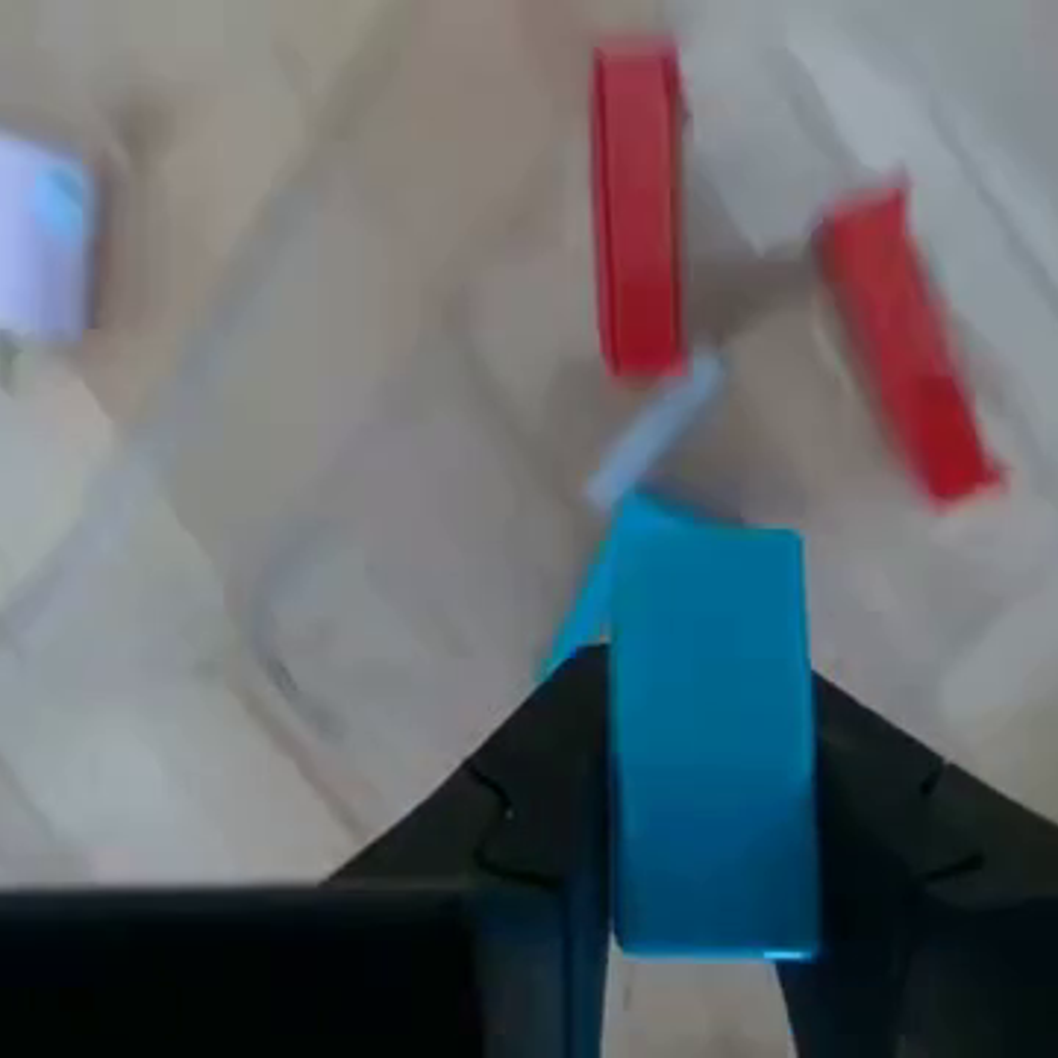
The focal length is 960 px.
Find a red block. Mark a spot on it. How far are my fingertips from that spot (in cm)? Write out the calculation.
Where the fingertips would meet: at (688, 686), depth ~ 10.9 cm
Red block: at (636, 63), depth ~ 17.4 cm
Forward = object depth - fingertip depth = 17.4 - 10.9 = 6.5 cm
Right of the fingertips ~ -0.3 cm
Down from the fingertips ~ -10.3 cm
Straight-line distance = sqrt(forward**2 + right**2 + down**2) = sqrt(6.5**2 + (-0.3)**2 + (-10.3)**2) = 12.2 cm
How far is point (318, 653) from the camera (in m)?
0.251
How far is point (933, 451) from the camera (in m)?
0.184
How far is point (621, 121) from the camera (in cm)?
17.6
